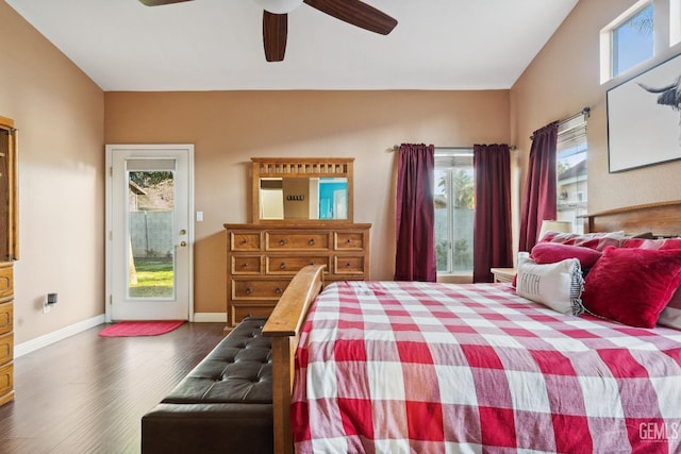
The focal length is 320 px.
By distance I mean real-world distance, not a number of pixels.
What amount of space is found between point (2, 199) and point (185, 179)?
5.53 ft

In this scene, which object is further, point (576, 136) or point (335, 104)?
point (335, 104)

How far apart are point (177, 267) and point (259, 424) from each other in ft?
10.2

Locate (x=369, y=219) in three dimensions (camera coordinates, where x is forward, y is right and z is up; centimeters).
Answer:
(380, 34, 9)

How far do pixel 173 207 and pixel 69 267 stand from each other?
3.72 feet

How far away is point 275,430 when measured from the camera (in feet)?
3.51

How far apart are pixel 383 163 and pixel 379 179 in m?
0.19

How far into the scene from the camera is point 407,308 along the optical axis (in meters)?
1.54

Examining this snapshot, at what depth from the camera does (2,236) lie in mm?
2166

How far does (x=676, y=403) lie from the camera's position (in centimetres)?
99

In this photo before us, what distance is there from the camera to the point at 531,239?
317 cm

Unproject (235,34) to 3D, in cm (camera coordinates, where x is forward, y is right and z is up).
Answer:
(303, -98, 180)

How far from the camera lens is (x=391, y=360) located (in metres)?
1.05

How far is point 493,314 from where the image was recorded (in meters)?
1.47

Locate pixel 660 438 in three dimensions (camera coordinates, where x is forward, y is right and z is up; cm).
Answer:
(98, 97, -64)

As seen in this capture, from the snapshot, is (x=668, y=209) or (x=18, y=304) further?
(x=18, y=304)

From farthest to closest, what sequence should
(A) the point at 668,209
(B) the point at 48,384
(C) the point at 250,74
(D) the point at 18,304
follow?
1. (C) the point at 250,74
2. (D) the point at 18,304
3. (B) the point at 48,384
4. (A) the point at 668,209

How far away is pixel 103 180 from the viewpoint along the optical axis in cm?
377

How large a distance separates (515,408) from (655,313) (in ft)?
2.63

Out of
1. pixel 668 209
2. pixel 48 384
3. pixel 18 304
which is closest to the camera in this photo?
pixel 668 209

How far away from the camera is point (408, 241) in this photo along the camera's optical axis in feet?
12.0

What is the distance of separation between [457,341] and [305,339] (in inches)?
20.5

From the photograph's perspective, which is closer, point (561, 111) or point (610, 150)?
point (610, 150)
